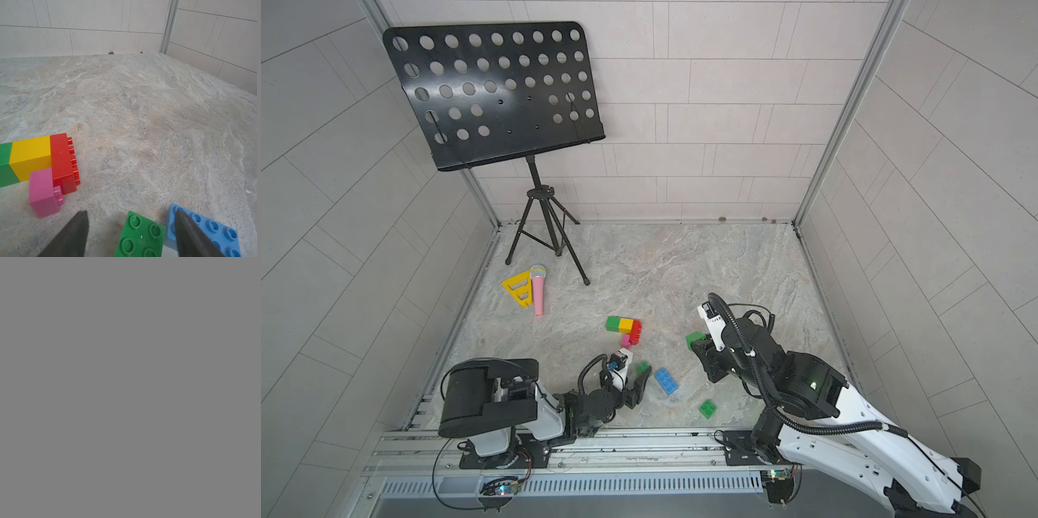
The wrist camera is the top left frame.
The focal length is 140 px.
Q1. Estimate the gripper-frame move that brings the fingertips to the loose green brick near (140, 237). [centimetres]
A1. It's 0.6 centimetres to the right, 2.5 centimetres down and 0.2 centimetres forward.

